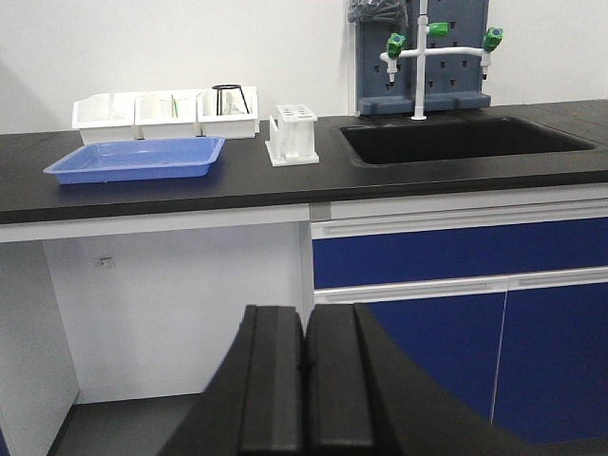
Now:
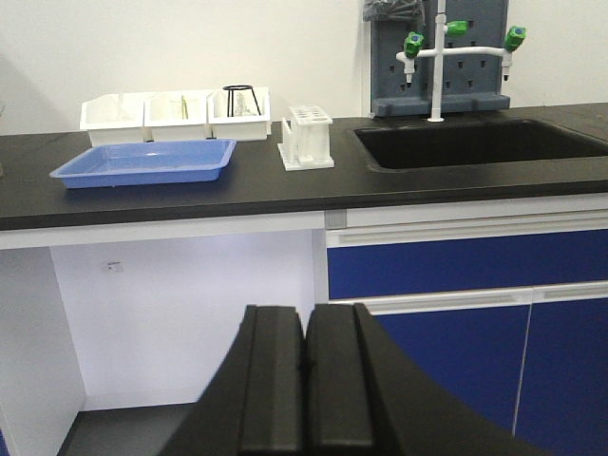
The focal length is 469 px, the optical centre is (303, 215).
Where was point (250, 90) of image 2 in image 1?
[238, 89]
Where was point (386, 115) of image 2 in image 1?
[371, 113]
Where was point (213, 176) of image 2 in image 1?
[202, 171]
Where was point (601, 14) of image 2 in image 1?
[578, 15]
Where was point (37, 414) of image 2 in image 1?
[32, 406]
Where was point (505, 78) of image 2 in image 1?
[484, 77]
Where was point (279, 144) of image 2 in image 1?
[267, 142]
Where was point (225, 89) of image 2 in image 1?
[214, 89]
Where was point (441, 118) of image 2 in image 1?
[424, 116]
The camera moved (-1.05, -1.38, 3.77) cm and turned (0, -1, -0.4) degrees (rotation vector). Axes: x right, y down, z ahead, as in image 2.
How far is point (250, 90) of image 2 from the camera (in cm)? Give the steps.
Match in image 1: (238, 89)
Lens distortion: small
Corrected for the turn = (238, 89) rotated by (0, 1, 0.4) degrees = (247, 89)
Parallax in x = 247 - 250 = -3 px, too small to triangulate
Depth ≈ 127.6 cm
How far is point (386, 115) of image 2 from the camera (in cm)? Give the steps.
Match in image 1: (371, 113)
Lens distortion: small
Corrected for the turn = (371, 113) rotated by (0, 1, 0.4) degrees = (380, 113)
Parallax in x = 380 - 386 = -6 px, too small to triangulate
Depth ≈ 138.2 cm
